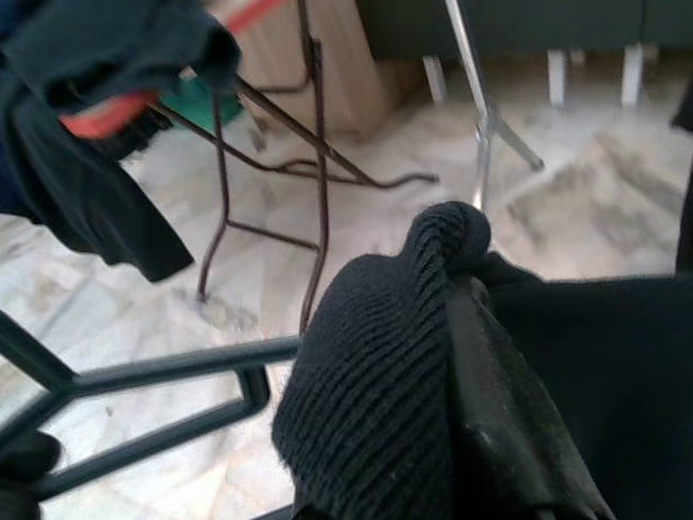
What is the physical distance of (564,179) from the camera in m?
1.120

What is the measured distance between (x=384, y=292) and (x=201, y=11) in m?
0.492

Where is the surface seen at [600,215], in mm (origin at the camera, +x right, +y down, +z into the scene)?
(571, -100, 1010)

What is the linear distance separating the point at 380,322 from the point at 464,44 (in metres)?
0.859

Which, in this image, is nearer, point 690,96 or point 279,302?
point 690,96

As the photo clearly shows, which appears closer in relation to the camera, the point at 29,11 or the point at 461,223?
the point at 461,223

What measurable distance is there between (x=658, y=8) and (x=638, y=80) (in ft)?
0.791

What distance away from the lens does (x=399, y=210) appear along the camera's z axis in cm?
124.3

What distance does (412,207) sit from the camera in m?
1.238

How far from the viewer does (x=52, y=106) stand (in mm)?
448

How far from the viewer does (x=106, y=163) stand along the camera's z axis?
1.733 ft

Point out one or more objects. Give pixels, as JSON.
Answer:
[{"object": "hanger", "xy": [159, 380]}]

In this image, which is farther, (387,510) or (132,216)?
(132,216)

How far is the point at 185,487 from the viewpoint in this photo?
3.034 ft

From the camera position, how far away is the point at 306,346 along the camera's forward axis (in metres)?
0.066

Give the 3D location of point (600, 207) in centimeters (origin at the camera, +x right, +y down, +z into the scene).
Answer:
(58.0, -12.0, 102.5)

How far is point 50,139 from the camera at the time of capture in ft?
1.664

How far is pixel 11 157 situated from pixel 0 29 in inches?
5.95
